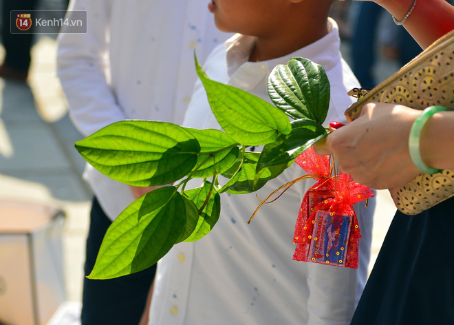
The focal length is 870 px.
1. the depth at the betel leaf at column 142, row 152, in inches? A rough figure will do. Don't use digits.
Thirty-five inches.
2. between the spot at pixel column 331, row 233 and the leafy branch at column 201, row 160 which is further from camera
The spot at pixel column 331, row 233.
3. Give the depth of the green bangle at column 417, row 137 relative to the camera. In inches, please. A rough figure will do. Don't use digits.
Thirty-three inches.
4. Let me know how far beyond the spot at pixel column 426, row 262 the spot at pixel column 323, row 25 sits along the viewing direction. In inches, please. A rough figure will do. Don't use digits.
Fourteen inches.
